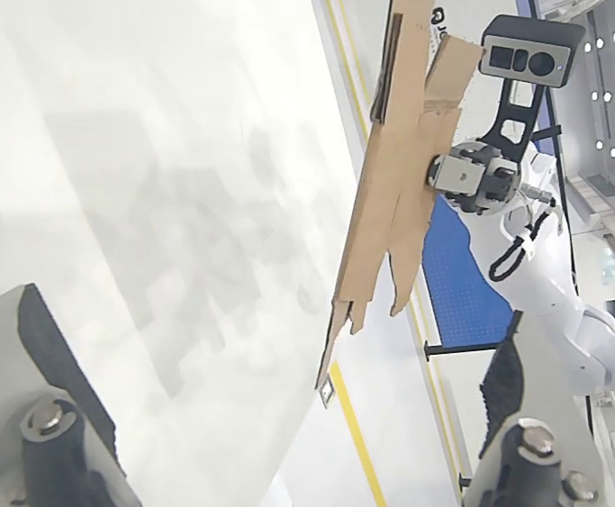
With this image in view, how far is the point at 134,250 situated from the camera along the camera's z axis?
28.4 cm

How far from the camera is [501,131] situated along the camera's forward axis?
420 mm

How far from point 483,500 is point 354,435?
6.812 feet

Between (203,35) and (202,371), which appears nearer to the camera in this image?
(202,371)

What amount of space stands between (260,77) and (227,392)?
0.347 metres

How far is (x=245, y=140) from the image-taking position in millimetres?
445

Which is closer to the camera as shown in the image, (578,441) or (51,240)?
(578,441)

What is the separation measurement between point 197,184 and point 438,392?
141.73 inches

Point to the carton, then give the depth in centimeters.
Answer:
(401, 121), 22.5 centimeters

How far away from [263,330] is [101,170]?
0.684ft

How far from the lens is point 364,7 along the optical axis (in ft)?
9.638

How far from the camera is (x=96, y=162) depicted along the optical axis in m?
0.269

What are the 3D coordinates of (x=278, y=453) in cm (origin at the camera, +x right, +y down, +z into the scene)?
(-2.8, 19.2, 39.7)

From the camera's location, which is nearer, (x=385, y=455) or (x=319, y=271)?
(x=319, y=271)

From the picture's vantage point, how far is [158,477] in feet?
0.855

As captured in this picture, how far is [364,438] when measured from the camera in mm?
2060

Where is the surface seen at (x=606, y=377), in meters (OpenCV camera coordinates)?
(0.371, 0.152, 0.516)

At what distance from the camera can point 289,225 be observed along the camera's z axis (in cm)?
50.4
